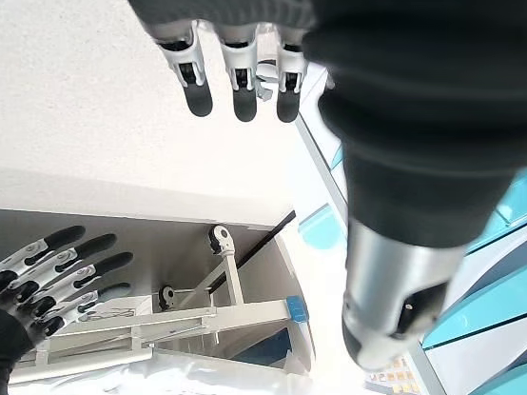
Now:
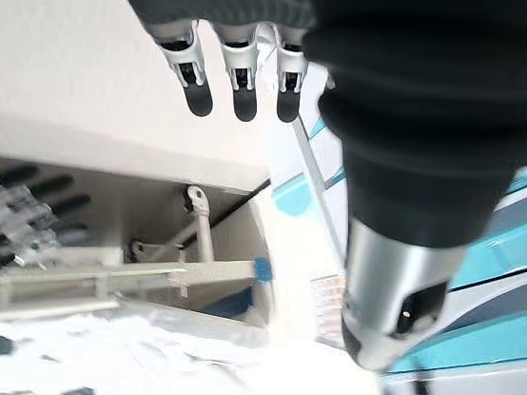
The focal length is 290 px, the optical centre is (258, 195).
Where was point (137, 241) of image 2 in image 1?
[168, 287]
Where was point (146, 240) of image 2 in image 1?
[176, 285]
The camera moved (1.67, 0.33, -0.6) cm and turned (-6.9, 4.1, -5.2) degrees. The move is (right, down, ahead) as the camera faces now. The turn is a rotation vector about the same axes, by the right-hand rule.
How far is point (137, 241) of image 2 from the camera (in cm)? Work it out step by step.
In image 1: (168, 287)
Lens distortion: small
Without the rotation = (168, 287) rotated by (6.9, -4.1, 5.2) degrees = (141, 242)
Shift in x = 141 - 137 = 4 px, too small to triangulate
Estimated depth ≈ 165.6 cm
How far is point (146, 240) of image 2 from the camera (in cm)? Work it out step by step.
In image 1: (176, 285)
Lens distortion: small
Without the rotation = (176, 285) rotated by (6.9, -4.1, 5.2) degrees = (149, 241)
Shift in x = 149 - 146 = 3 px, too small to triangulate
Estimated depth ≈ 166.9 cm
